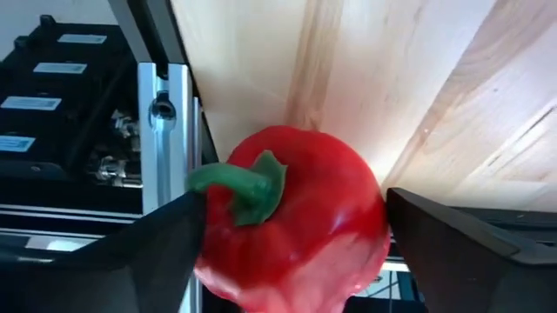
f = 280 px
The separation between the fingertips and the red pepper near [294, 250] measures 0.03 m.
